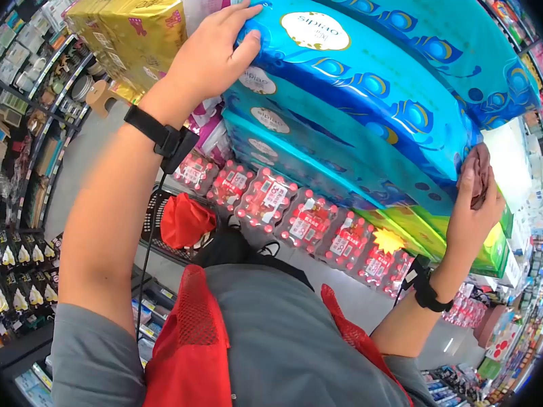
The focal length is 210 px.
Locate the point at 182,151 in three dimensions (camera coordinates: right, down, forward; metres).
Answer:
(-0.124, -0.071, 0.265)

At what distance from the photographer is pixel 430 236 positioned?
55.4 centimetres

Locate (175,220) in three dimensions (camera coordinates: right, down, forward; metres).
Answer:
(-0.493, 0.092, 0.987)

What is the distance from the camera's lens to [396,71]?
0.688 ft

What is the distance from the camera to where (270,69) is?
0.237 m

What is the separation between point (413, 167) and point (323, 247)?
68.7 centimetres

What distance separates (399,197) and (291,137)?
0.288 meters

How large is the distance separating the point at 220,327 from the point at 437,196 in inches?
15.93

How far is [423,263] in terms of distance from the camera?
0.271 meters

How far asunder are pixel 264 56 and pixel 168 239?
1136mm

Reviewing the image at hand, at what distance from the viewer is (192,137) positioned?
0.893 feet

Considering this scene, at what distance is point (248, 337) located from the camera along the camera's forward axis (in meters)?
0.217

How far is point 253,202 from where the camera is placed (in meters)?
0.785

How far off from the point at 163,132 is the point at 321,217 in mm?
711

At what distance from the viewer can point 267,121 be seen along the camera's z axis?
442mm

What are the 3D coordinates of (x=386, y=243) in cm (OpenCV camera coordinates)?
(51.3, 18.3, 81.5)

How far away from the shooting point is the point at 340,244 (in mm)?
805
